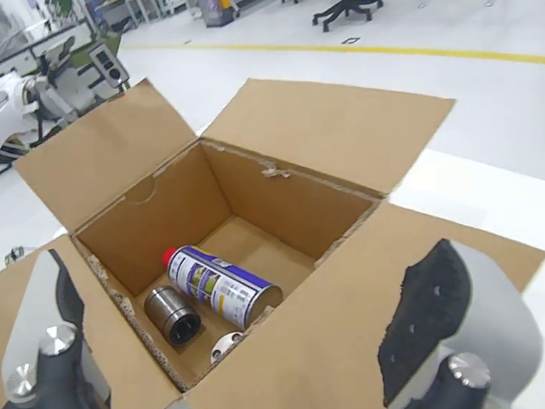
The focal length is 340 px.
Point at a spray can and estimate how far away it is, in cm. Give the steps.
Pixel: (239, 295)
Endpoints: (209, 305), (230, 263)
Apparent size = √((230 - 209)² + (305 - 263)²) = 47 px
Actual size ≈ 5.5 cm
Depth = focal length × actual size / apparent size = 340 × 5.5 / 47 = 39.8 cm
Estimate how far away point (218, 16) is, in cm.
460.4
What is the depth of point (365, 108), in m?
0.361
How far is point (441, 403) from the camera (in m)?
0.064
